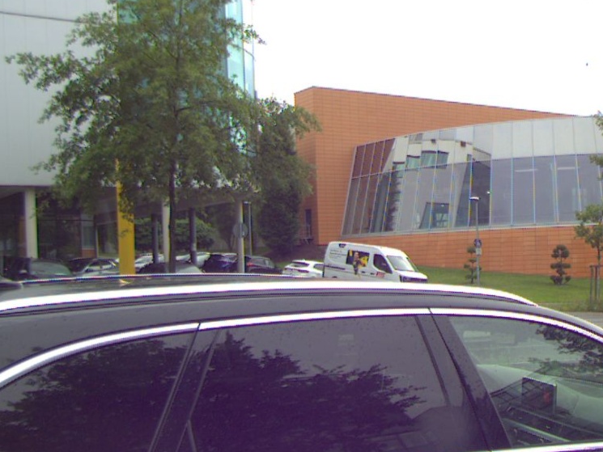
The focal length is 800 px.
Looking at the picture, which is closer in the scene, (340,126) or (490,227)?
(490,227)

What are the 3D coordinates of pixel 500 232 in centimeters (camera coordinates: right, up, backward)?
(1352, -44, -5284)

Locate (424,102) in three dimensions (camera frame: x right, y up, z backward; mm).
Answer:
(10902, 10417, -69656)

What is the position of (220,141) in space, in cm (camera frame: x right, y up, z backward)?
(-265, 276, -2760)

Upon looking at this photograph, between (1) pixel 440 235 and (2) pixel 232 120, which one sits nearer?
(2) pixel 232 120

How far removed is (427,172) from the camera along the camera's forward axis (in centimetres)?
6415

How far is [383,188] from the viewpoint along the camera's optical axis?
197 ft

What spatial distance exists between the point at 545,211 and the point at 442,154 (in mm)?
11893

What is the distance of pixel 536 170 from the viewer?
68950mm

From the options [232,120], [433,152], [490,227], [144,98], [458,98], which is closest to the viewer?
[232,120]

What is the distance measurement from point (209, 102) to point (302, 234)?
40.9 meters

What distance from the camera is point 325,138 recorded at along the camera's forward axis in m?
64.2

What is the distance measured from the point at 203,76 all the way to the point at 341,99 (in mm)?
42155

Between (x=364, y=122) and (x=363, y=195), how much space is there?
713 cm

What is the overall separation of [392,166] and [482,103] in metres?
17.1

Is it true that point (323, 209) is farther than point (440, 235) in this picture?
Yes

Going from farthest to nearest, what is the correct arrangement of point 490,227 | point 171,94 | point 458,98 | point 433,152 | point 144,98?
point 458,98
point 433,152
point 490,227
point 144,98
point 171,94

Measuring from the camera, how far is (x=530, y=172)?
227ft

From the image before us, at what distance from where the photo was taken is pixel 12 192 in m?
42.2

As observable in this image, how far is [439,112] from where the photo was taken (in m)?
70.5

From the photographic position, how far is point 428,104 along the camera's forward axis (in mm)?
69722

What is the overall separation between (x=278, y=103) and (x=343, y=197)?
38.1m

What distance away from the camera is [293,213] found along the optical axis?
206 feet
